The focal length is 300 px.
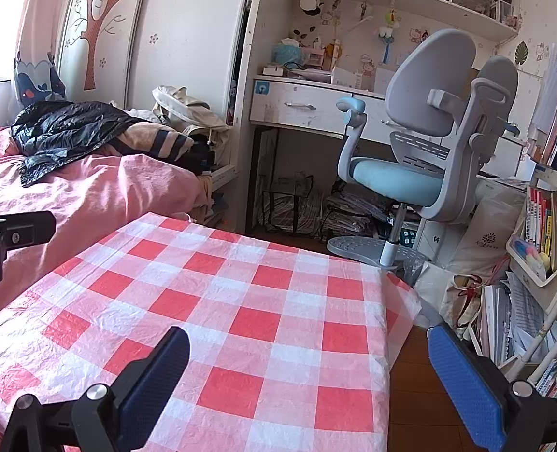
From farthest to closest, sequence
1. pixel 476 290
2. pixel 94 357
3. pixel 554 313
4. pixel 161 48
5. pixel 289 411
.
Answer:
1. pixel 161 48
2. pixel 476 290
3. pixel 554 313
4. pixel 94 357
5. pixel 289 411

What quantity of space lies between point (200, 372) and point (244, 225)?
1237 millimetres

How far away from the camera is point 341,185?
5.205 feet

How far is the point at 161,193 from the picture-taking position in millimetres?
668

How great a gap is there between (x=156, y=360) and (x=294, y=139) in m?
1.697

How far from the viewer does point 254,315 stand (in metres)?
0.364

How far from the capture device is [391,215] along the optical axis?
1.476m

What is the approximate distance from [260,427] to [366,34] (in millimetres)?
1735

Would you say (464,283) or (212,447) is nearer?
(212,447)

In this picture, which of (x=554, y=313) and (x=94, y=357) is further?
(x=554, y=313)

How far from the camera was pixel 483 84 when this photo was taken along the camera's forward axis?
1.564ft

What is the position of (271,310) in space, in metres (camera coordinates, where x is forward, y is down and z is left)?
(0.375, 0.109, 0.010)

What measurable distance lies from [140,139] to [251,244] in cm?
52.6

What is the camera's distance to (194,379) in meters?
0.260

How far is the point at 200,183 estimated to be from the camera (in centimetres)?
83.0

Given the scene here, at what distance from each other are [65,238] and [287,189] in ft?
3.930

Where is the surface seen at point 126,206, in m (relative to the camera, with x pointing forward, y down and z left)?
(0.581, -0.046, 0.328)

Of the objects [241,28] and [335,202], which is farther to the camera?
[335,202]

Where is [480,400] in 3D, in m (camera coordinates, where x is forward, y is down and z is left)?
(0.059, 0.049, -0.057)

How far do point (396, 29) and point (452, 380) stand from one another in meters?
1.774

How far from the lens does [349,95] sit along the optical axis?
1.078 metres

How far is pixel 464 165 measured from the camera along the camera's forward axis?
59.0cm

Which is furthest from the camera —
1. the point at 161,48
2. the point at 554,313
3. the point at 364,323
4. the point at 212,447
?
the point at 161,48
